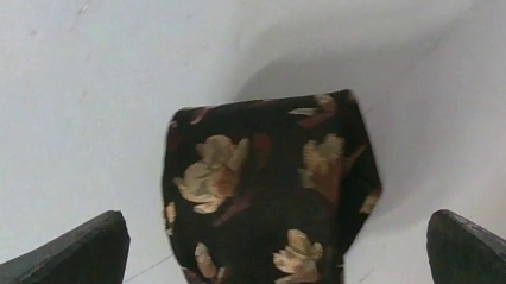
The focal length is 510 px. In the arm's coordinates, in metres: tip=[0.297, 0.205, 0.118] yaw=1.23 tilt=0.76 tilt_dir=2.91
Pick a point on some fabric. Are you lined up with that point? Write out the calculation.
Fabric: at (270, 165)
Where the gripper would land if it went straight down: (286, 190)
Error right in the image ≈ -0.007 m
Error up in the image ≈ 0.009 m
Image right, in the arm's axes = (cos(yaw), sin(yaw)) = (cos(1.23), sin(1.23)) = (0.334, 0.942)
Image up, in the arm's axes = (-sin(yaw), cos(yaw)) = (-0.942, 0.334)
Move = error right · image right + error up · image up = -0.007 · (0.334, 0.942) + 0.009 · (-0.942, 0.334) = (-0.011, -0.004) m
Target = tip + move = (0.297, 0.205) + (-0.011, -0.004) = (0.286, 0.201) m
Length of the move = √((-0.011)² + (-0.004)²) = 0.012 m
Lined up (within 0.02 m)? 0.012 < 0.02, so yes
